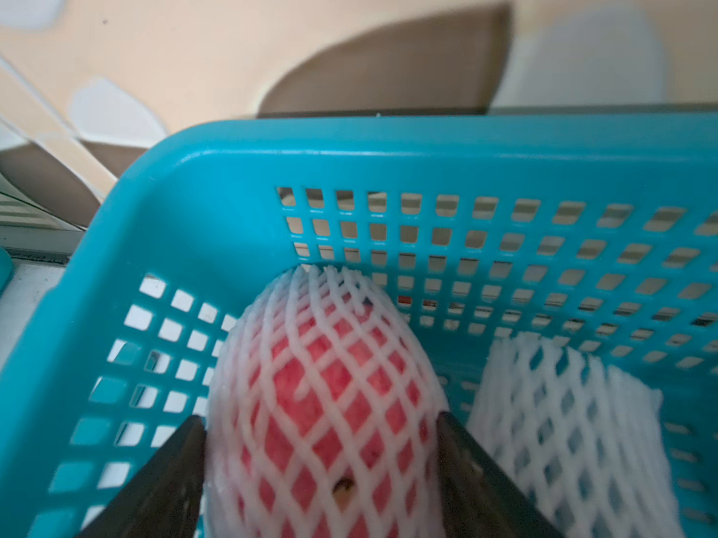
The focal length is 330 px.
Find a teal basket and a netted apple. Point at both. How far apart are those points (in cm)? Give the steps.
Teal basket: at (343, 155), depth ≈ 9.2 cm
Netted apple: at (324, 366), depth ≈ 9.0 cm
Gap across the image ≈ 5.6 cm
Depth gap = 9.2 - 9.0 = 0.2 cm
Total distance = √(gap across the image² + depth gap²) = √(5.6² + 0.2²) = 5.6 cm
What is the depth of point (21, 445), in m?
0.078
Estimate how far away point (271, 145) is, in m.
0.097
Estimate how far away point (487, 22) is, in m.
0.090
